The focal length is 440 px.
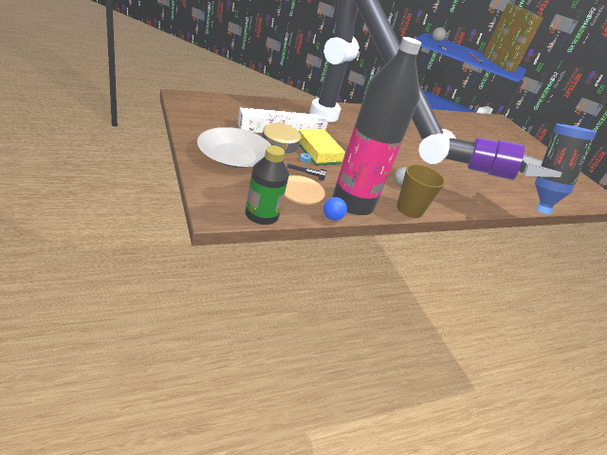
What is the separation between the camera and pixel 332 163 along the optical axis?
95.8 centimetres

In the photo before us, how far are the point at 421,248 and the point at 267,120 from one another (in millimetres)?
1532

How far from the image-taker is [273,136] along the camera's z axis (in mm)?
929

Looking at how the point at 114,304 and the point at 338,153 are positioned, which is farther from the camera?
the point at 114,304

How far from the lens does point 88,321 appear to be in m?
1.535

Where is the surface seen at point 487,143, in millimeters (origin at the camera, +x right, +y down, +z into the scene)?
(369, -169, 885)

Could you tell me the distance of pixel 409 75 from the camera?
2.254 ft

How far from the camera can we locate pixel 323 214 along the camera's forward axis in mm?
810

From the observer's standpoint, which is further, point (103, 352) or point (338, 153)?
point (103, 352)

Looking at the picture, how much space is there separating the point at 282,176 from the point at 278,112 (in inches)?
14.49

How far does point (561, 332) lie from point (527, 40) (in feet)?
4.441

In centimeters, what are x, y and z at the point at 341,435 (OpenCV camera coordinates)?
(12.4, 67.3, 142.1)

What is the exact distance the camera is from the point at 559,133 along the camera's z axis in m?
0.841

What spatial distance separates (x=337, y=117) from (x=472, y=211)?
0.417 m

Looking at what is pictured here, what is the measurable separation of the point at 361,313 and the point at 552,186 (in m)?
1.114

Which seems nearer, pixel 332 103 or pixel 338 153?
pixel 338 153

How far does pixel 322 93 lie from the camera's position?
1.100 m

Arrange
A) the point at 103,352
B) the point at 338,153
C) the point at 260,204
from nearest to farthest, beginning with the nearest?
the point at 260,204 → the point at 338,153 → the point at 103,352

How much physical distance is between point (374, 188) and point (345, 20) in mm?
441

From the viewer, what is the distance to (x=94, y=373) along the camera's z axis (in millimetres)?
1395

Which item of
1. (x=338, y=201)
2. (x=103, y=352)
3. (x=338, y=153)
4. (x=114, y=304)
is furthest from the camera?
(x=114, y=304)

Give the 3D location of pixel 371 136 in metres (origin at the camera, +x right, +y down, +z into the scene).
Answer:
(0.114, -0.153, 0.737)

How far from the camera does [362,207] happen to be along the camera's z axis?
82.2 centimetres
